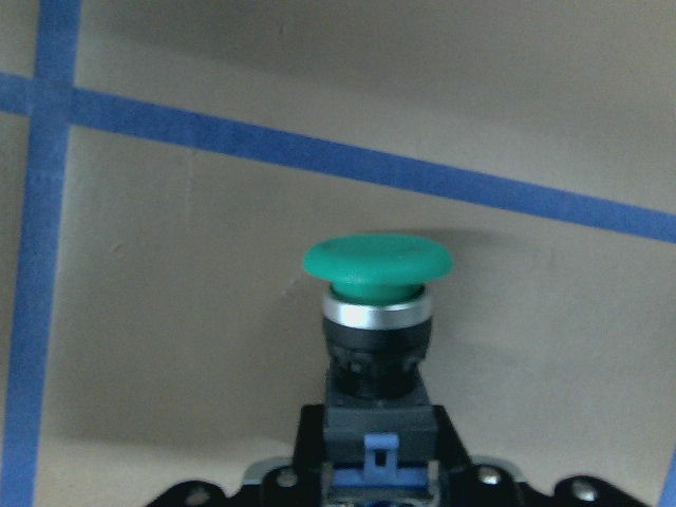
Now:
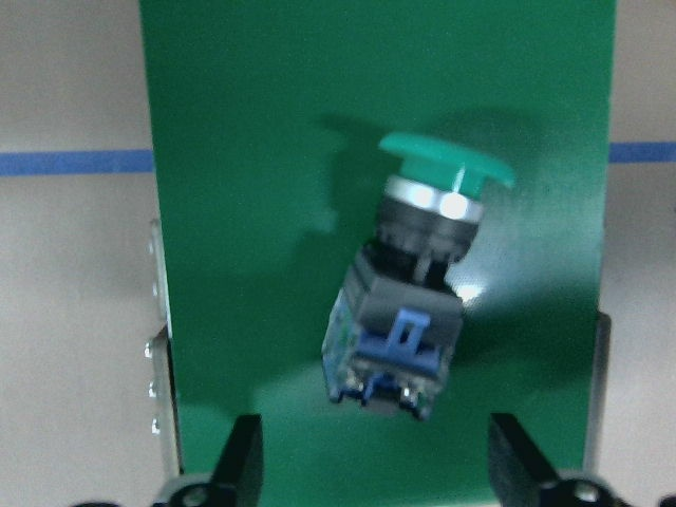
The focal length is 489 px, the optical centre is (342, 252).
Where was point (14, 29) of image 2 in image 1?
out of view
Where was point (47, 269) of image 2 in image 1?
out of view
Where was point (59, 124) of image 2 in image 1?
out of view
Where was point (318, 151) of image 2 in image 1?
out of view
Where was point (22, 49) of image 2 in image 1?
out of view
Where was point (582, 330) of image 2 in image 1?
out of view
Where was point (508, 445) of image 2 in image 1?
on the gripper
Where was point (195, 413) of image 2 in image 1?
out of view
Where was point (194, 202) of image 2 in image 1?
out of view
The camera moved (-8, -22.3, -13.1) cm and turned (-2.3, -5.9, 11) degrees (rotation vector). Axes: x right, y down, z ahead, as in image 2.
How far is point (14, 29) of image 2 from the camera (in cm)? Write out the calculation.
In image 1: out of view, so can't triangulate
Depth ≈ 20.3 cm
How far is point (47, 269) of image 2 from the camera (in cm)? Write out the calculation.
In image 1: out of view, so can't triangulate
Depth ≈ 22.1 cm
